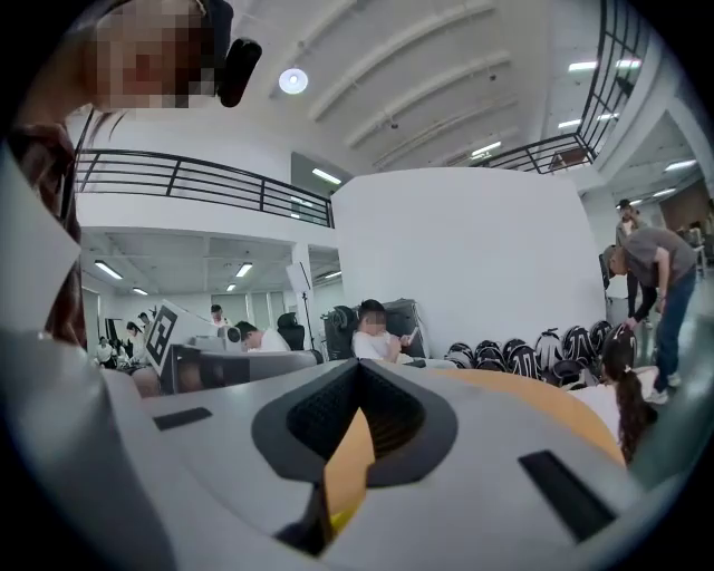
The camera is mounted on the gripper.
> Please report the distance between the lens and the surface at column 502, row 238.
about 1.57 m
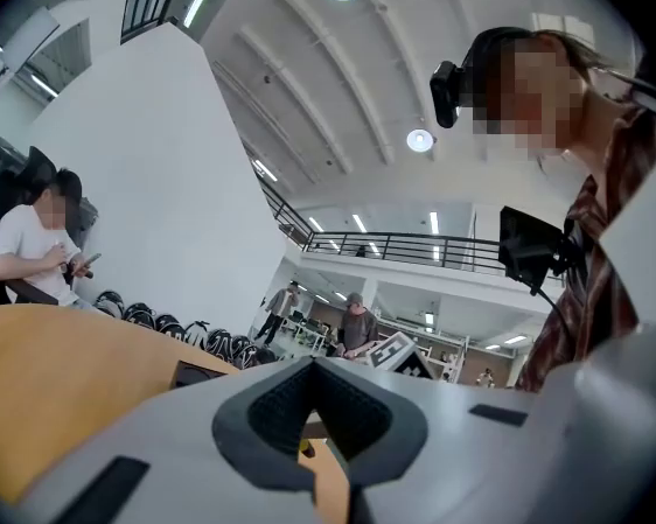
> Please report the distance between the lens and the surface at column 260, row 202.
about 2.47 m
